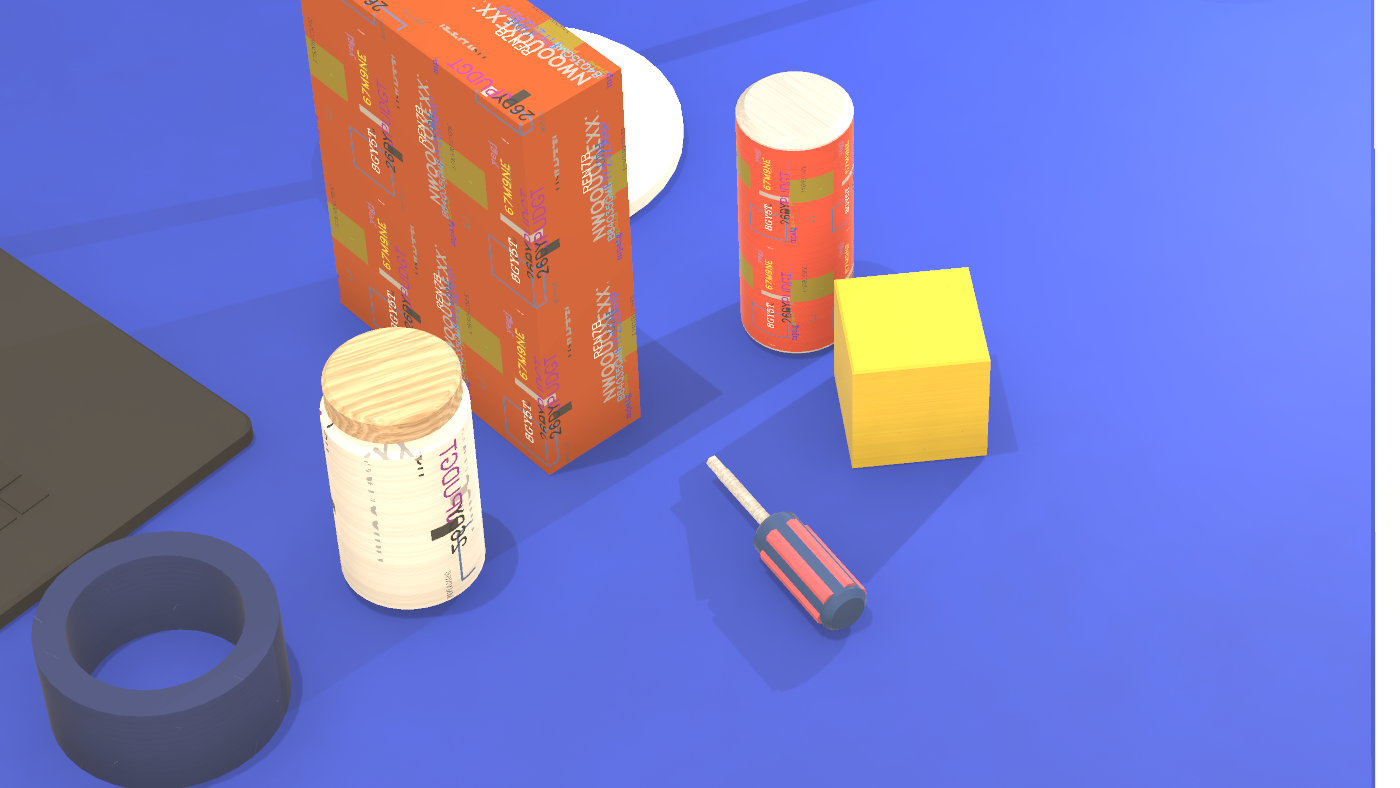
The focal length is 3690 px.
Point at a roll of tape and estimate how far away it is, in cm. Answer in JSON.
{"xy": [144, 603], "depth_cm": 160.0}
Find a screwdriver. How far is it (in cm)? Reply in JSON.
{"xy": [800, 560], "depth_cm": 160.2}
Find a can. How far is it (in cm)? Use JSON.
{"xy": [794, 207], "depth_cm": 165.7}
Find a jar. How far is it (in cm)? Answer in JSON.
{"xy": [402, 468], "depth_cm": 155.0}
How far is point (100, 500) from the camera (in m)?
1.66
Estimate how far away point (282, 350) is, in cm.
173.9
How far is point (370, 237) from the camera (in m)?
1.70
